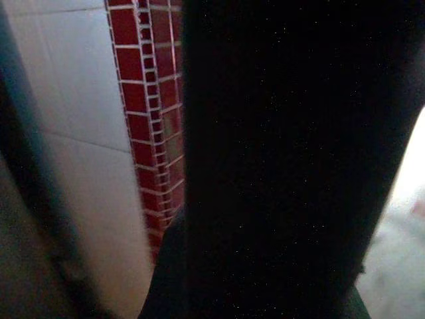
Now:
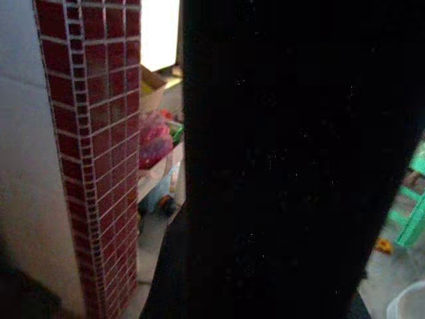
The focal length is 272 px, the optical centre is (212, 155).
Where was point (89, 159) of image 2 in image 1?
[168, 212]
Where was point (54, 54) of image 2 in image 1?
[137, 124]
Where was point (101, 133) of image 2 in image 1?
[177, 187]
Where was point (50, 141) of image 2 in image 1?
[135, 198]
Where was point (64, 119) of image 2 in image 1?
[146, 179]
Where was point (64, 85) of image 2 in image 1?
[146, 150]
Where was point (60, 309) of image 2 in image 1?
out of view
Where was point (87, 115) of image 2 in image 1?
[165, 173]
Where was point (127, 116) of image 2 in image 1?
hidden
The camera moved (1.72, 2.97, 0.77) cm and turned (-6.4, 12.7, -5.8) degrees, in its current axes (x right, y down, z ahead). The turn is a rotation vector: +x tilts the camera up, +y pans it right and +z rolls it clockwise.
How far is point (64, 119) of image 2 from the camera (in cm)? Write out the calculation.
In image 1: (146, 179)
Lens distortion: small
Corrected for the turn = (146, 179) rotated by (6.4, -12.7, 5.8) degrees = (77, 139)
Parallax in y = 139 − 119 = 20 px
Pixels from centre = 139 − 155 = -16 px
Depth = (focal length × move down − pixels from centre × move ahead) ÷ parallax = (272 × 2.97 − (-16) × 0.77) ÷ 20 = (807.84 − (-12.32)) ÷ 20 = 820.16 ÷ 20 = 41.0 cm
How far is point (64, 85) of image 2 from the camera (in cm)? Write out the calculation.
In image 1: (146, 150)
Lens distortion: small
Corrected for the turn = (146, 150) rotated by (6.4, -12.7, 5.8) degrees = (79, 107)
Parallax in y = 107 − 85 = 22 px
Pixels from centre = 107 − 155 = -48 px
Depth = (focal length × move down − pixels from centre × move ahead) ÷ parallax = (272 × 2.97 − (-48) × 0.77) ÷ 22 = (807.84 − (-36.96)) ÷ 22 = 844.8 ÷ 22 = 38.4 cm
